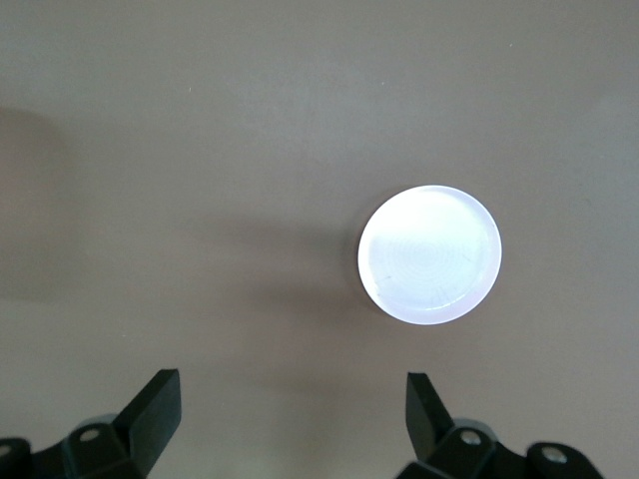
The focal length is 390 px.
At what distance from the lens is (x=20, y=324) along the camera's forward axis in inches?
21.64

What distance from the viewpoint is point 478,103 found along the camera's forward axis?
0.48 metres

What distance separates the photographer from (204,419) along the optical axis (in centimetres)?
57.5

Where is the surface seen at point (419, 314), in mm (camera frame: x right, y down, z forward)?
(133, 100, 524)

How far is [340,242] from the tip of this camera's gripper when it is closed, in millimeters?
361

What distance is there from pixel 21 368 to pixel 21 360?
0.01 meters

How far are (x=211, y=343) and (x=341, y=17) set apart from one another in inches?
18.24

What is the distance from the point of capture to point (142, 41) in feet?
1.55

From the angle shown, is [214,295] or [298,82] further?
[214,295]

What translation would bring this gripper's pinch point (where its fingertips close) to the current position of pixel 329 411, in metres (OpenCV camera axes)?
(0.023, 0.192, 0.405)

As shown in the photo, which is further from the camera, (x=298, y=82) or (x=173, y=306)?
(x=173, y=306)

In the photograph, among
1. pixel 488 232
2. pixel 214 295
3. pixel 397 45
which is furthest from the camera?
pixel 214 295

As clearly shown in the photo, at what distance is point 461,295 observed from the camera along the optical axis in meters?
0.52

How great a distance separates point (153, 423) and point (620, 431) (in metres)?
0.70

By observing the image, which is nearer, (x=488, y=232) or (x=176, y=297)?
(x=488, y=232)

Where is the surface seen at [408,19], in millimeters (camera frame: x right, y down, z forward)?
(105, -268, 463)

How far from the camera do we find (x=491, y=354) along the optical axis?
1.791ft

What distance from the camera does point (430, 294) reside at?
52.3 cm

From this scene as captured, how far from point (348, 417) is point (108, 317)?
1.236 feet

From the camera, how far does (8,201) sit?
0.52 meters

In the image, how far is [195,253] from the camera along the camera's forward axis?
525 mm

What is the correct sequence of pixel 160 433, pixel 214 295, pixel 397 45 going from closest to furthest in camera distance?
1. pixel 160 433
2. pixel 397 45
3. pixel 214 295

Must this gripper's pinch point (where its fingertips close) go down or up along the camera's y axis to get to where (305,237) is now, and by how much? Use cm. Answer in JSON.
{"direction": "up", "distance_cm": 6.5}

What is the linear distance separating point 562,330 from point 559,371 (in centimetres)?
6.3

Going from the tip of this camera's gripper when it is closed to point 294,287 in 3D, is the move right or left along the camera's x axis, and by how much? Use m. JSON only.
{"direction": "left", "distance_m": 0.028}

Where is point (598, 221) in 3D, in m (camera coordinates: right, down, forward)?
(0.366, -0.027, 0.506)

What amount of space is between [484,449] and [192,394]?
550 millimetres
